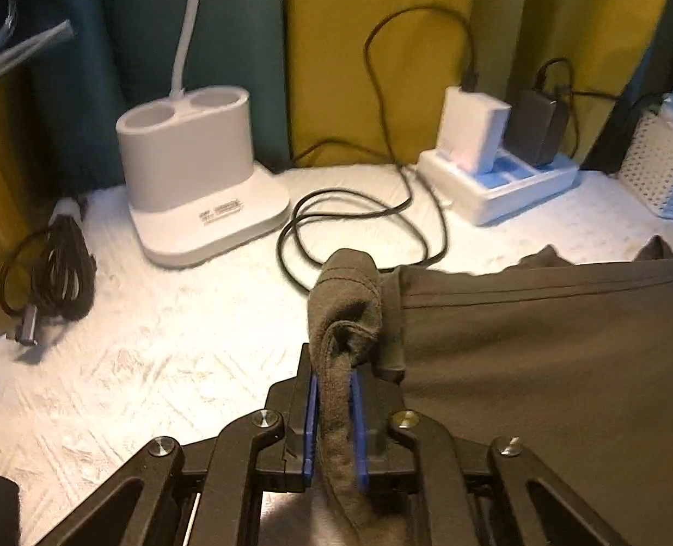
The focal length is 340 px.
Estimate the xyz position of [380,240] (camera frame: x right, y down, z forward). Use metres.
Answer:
(0.027, -0.020, 0.205)

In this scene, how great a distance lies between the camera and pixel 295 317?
0.530 ft

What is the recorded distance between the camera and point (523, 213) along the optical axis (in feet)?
0.792

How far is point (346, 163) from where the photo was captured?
0.886 ft

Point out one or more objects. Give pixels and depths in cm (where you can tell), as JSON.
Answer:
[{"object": "white quilted cover", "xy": [145, 372], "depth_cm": 13.1}, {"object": "looped black cable", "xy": [366, 215]}, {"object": "dark brown garment", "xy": [580, 372], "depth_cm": 12.9}]

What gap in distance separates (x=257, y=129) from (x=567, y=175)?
0.959ft

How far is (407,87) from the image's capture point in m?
0.217

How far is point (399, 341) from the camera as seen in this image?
0.456 ft

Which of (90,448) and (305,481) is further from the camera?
(90,448)

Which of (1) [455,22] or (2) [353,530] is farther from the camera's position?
(1) [455,22]

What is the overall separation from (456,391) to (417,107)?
206mm

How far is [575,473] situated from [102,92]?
34.0 centimetres

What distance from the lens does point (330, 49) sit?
0.192m

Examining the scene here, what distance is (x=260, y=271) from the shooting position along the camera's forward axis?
18.0 centimetres

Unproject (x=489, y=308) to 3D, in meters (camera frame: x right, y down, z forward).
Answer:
(0.074, 0.017, 0.150)

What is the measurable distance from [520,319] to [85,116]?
297mm

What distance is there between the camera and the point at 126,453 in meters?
0.104
